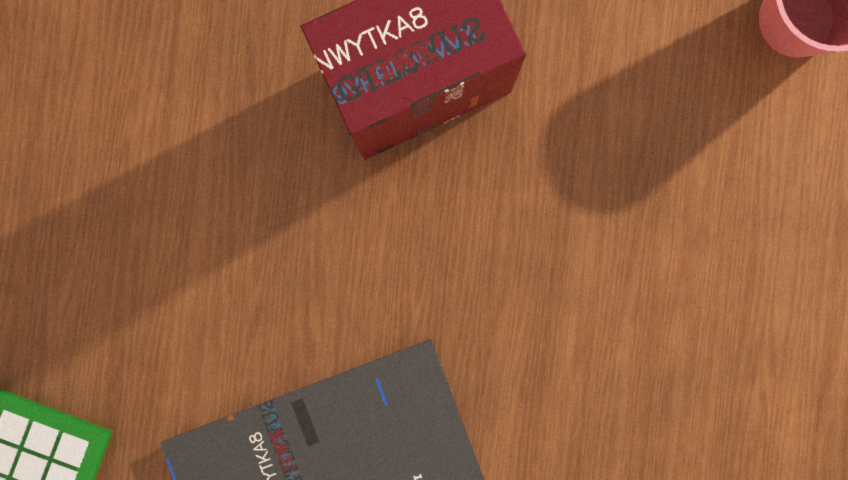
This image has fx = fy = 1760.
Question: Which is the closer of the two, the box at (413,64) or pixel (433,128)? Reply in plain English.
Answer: Of the box at (413,64) and pixel (433,128), the one in front from the camera's view is the box at (413,64).

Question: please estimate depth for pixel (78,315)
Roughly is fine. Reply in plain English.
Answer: Along the camera's viewing axis, pixel (78,315) is 107 cm out.

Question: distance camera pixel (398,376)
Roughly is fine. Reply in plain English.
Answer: The estimated depth of pixel (398,376) from the camera is 105 cm.

